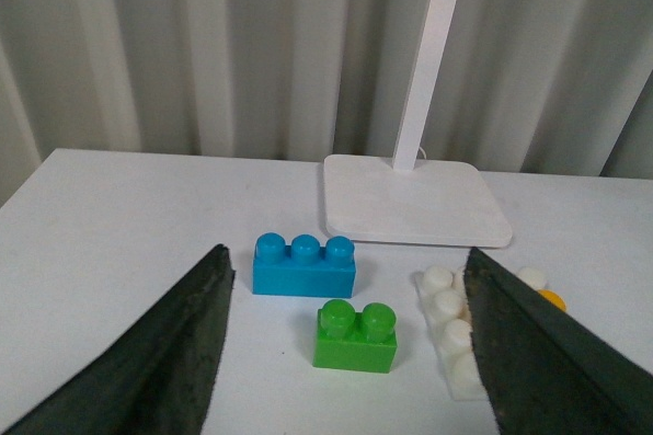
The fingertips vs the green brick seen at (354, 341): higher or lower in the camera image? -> higher
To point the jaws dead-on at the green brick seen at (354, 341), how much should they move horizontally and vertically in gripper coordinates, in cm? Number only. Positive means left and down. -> -3.2, 21.9
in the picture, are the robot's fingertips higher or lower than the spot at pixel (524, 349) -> higher
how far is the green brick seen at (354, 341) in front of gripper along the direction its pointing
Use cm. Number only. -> 15.7
